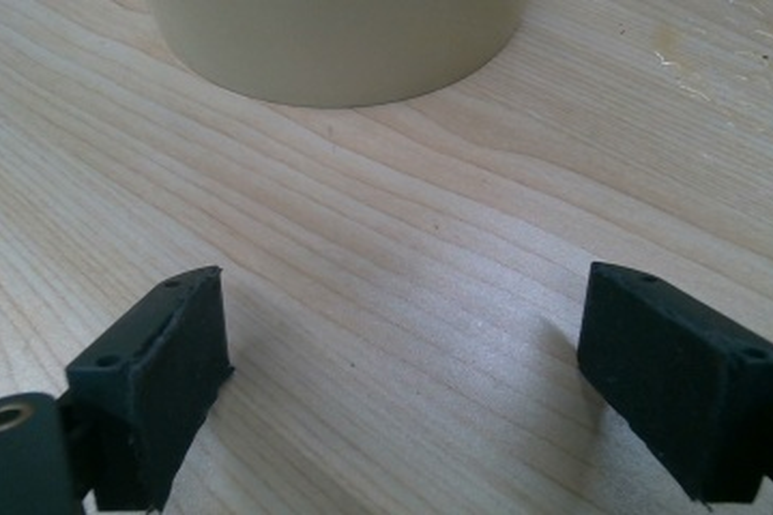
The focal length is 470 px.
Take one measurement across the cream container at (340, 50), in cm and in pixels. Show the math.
True size ≈ 10.0 cm
Opposite edges: (177, 54), (497, 54)
Size in the image = 497 - 177 = 320 px
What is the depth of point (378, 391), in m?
0.098
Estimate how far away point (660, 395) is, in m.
0.070
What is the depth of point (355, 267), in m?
0.112
